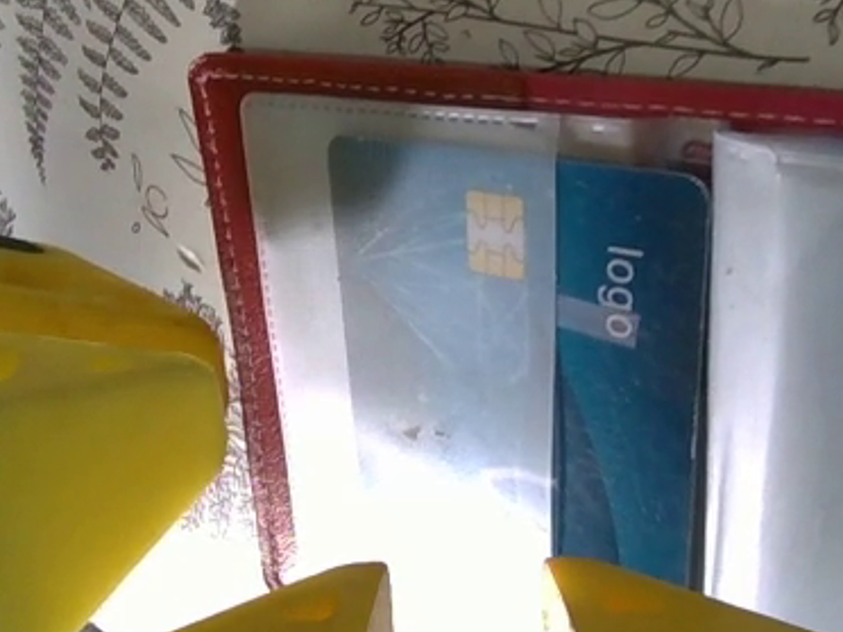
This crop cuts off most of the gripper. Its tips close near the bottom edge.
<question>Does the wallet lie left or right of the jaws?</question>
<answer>Pretty sure it's right.</answer>
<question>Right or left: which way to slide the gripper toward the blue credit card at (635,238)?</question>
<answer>Right, no doubt.</answer>
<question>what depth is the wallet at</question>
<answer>Roughly 9.4cm from the viewpoint.</answer>
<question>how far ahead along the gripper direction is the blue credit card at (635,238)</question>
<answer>2.7cm in the pointing direction.</answer>
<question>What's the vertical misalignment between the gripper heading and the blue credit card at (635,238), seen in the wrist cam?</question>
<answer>Jog 3.0cm up.</answer>
